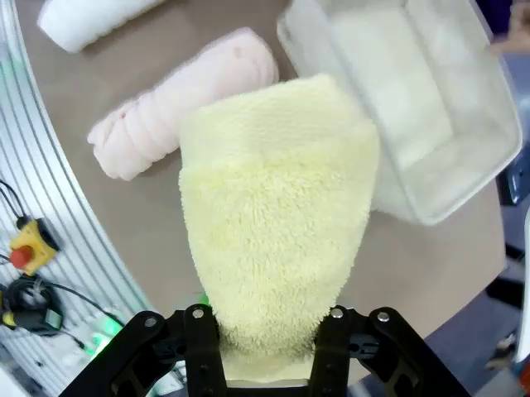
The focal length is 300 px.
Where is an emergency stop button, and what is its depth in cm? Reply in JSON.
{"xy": [29, 245], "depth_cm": 41.3}
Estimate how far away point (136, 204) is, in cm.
34.9
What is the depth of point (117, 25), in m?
0.289
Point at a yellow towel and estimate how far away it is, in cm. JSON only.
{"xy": [277, 224], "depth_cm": 9.1}
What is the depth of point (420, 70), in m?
0.370
